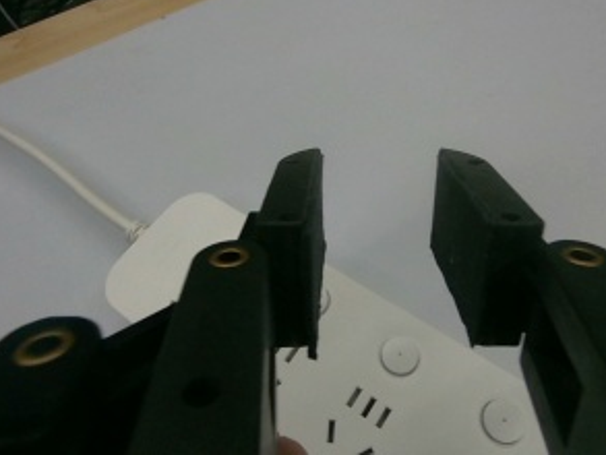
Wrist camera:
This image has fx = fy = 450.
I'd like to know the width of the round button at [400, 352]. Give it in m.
0.014 m
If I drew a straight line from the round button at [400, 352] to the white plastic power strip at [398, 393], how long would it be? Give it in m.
0.015 m
